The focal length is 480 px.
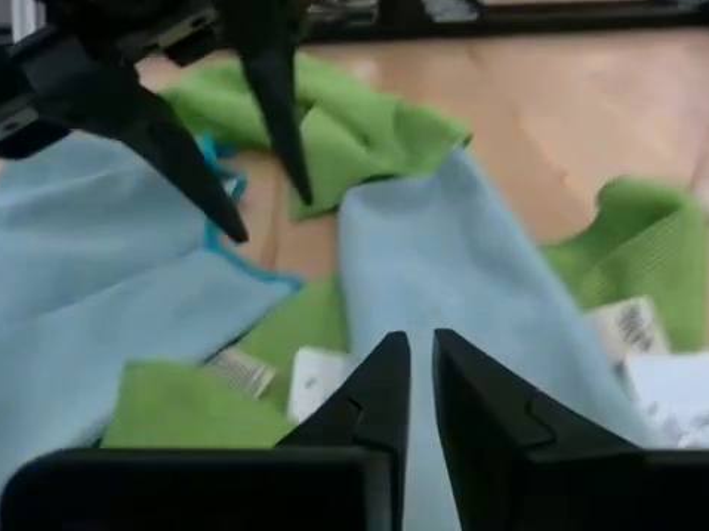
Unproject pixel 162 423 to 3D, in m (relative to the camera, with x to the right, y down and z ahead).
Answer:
(-0.063, 0.052, 0.158)

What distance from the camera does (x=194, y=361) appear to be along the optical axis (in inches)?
7.85

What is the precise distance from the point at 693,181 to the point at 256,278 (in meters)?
0.281

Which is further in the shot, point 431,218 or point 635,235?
point 431,218

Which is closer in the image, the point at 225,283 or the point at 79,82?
the point at 79,82

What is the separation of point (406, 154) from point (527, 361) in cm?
16.8

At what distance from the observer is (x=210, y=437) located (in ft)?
0.525

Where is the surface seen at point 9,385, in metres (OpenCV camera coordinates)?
(-0.135, 0.047, 0.191)

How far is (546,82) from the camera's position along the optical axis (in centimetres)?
44.0

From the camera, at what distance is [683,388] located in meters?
0.156

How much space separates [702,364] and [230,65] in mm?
402

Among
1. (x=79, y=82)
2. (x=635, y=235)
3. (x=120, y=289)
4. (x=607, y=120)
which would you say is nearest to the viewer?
(x=79, y=82)

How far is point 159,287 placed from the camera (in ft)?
0.762

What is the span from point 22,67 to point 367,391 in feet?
0.548

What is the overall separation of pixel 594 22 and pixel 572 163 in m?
0.321

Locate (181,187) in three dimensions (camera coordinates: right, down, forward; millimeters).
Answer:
(-63, -29, 177)

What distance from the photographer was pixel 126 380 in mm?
164

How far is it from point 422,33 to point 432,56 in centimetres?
6.0

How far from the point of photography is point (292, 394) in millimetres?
189

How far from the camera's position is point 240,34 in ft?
0.533

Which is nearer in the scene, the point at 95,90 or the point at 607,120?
the point at 95,90

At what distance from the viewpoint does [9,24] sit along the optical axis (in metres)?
0.553

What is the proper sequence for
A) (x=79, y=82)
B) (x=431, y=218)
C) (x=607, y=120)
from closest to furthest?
1. (x=79, y=82)
2. (x=431, y=218)
3. (x=607, y=120)
